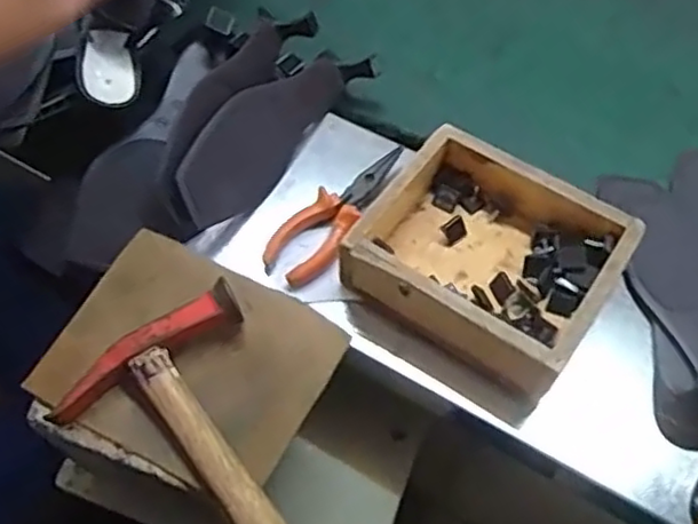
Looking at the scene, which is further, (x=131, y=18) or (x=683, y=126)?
(x=683, y=126)

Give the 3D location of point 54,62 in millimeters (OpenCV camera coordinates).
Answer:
(-241, -163, 604)

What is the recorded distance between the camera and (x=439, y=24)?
0.791 metres

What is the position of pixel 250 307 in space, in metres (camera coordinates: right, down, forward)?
(-0.076, 0.035, 0.564)

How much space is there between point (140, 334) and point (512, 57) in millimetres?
469

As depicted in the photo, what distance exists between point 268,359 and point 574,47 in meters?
0.460

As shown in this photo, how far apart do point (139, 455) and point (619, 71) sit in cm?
56.2

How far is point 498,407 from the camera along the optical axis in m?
0.550

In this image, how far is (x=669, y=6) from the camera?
2.566 feet

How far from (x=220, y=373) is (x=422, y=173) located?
0.739 ft

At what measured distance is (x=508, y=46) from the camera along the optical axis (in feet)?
2.482

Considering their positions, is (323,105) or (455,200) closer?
(455,200)

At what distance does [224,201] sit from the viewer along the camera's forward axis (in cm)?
61.7

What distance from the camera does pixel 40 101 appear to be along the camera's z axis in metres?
0.589

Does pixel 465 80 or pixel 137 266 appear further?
pixel 465 80

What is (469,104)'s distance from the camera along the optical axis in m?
0.727

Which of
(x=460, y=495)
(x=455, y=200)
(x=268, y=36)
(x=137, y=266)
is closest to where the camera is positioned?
(x=137, y=266)

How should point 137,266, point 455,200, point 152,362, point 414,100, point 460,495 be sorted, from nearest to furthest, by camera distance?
1. point 152,362
2. point 137,266
3. point 455,200
4. point 414,100
5. point 460,495

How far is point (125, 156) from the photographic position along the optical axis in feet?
2.009

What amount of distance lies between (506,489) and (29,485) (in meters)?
0.811

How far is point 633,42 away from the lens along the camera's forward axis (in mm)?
745

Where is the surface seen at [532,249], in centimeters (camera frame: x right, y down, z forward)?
(14.8, -1.0, 59.3)

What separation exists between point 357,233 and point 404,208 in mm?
69
